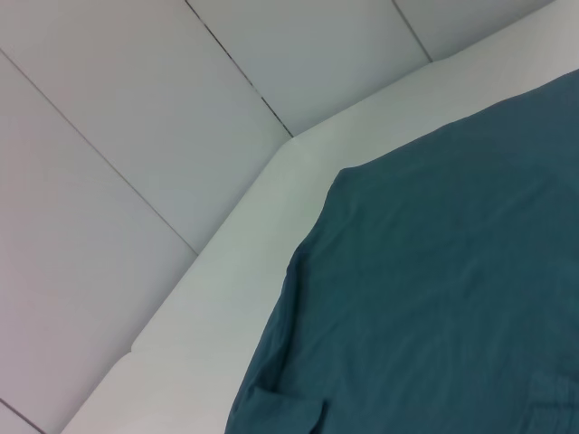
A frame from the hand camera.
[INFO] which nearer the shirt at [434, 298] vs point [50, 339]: the shirt at [434, 298]
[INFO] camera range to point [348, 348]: 47.7 cm
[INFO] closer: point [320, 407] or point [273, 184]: point [320, 407]
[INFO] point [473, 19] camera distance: 85.8 cm
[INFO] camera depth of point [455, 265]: 46.7 cm
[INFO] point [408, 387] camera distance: 39.4 cm
